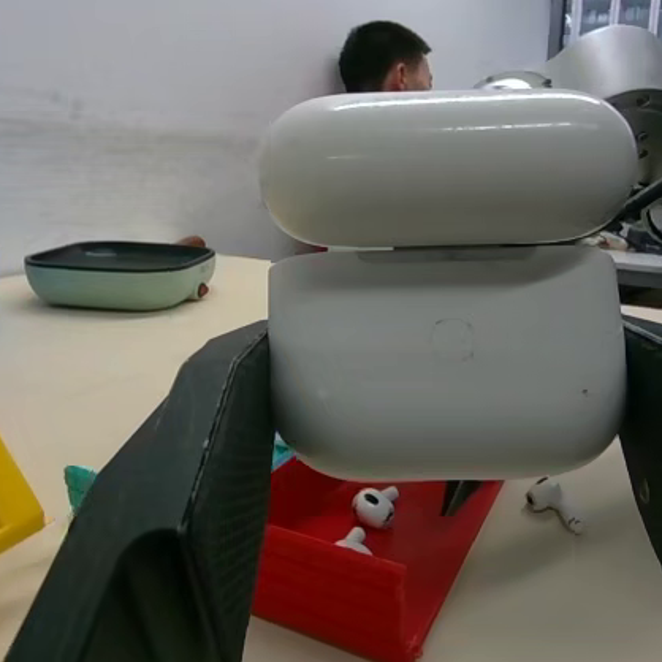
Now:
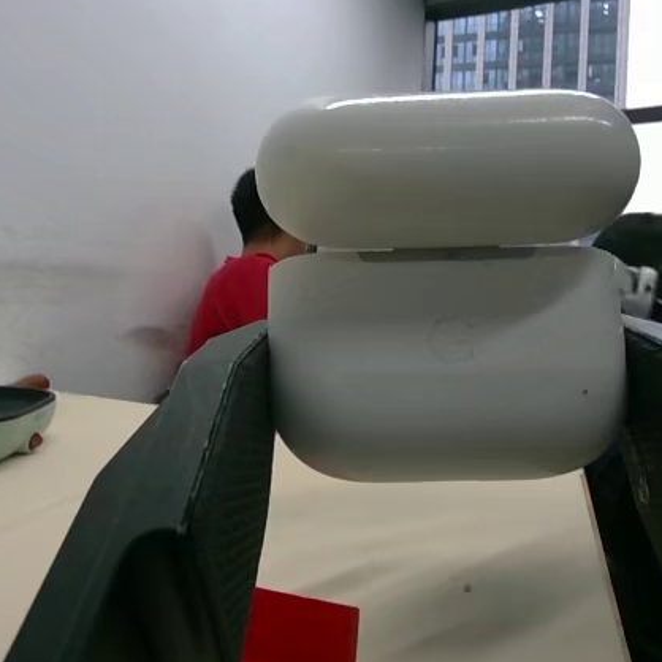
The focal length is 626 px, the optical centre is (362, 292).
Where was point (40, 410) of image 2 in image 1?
[204, 263]
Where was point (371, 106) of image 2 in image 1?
moved
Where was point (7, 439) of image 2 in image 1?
[180, 287]
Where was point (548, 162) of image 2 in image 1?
moved
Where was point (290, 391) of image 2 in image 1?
on the gripper
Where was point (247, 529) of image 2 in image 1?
on the gripper
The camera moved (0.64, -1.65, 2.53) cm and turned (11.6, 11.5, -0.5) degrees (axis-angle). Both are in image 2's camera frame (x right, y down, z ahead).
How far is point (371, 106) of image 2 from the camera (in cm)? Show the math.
In image 1: it moved, so can't triangulate
Depth by eye ≈ 8.1 cm
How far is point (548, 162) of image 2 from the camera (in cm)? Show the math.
In image 1: it moved, so can't triangulate
Depth by eye ≈ 7.8 cm
